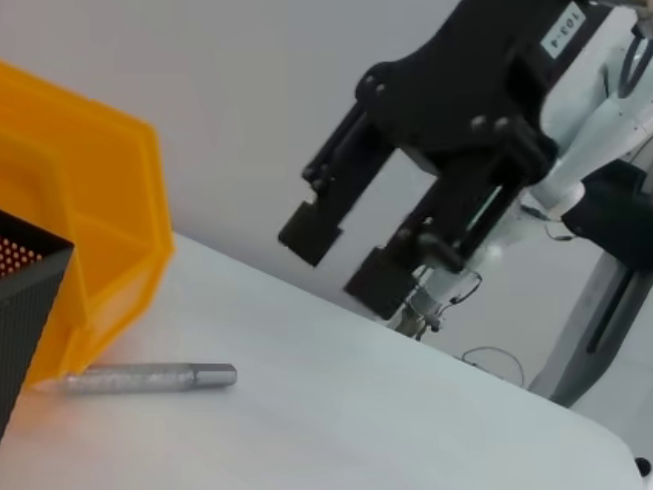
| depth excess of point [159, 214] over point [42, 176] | 14cm |
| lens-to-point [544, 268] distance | 232cm |
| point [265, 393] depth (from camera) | 54cm |
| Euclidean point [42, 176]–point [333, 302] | 46cm |
